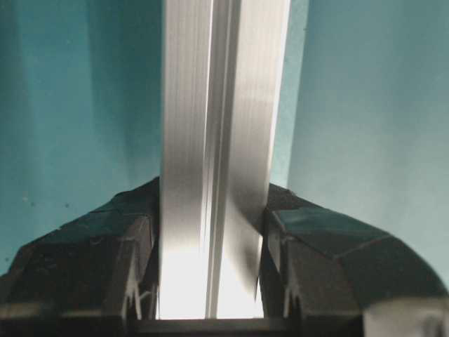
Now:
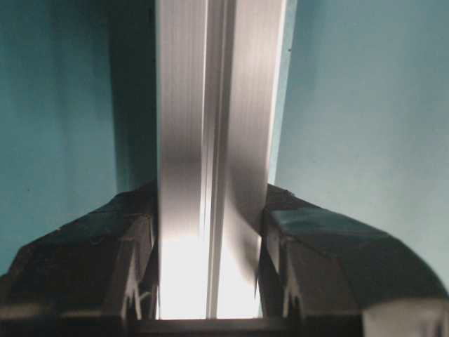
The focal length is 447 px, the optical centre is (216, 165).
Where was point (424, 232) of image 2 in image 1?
[418, 176]
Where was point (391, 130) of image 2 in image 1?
[391, 90]
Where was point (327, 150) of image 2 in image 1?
[341, 106]
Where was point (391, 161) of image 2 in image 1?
[391, 116]
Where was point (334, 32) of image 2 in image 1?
[348, 13]
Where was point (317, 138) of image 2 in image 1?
[333, 97]
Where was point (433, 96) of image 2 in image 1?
[424, 64]
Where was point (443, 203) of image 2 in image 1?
[432, 151]
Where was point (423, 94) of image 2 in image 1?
[415, 62]
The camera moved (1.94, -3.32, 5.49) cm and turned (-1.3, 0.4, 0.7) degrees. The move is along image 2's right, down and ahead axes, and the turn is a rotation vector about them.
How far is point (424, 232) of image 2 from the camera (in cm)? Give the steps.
Same point in image 1: (418, 176)
Lens distortion: small
Without the rotation = (418, 176) rotated by (1.3, -0.4, -0.7) degrees = (414, 163)
Disparity in y = 163 - 232 = -69 px
Pixels from centre = 163 - 165 = -2 px
Depth = (focal length · move down - pixels from centre · move ahead) / disparity = (447 · (-3.32) - (-2) · 5.49) / (-69) = (-1484.04 - (-10.98)) / (-69) = -1473.06 / (-69) = 21.3 cm
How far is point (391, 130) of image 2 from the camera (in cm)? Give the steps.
Same point in image 1: (391, 90)
Lens distortion: small
Without the rotation = (391, 90) rotated by (1.3, -0.4, -0.7) degrees = (387, 78)
Disparity in y = 78 - 130 = -52 px
Pixels from centre = 78 - 165 = -87 px
Depth = (focal length · move down - pixels from centre · move ahead) / disparity = (447 · (-3.32) - (-87) · 5.49) / (-52) = (-1484.04 - (-477.63)) / (-52) = -1006.41 / (-52) = 19.4 cm
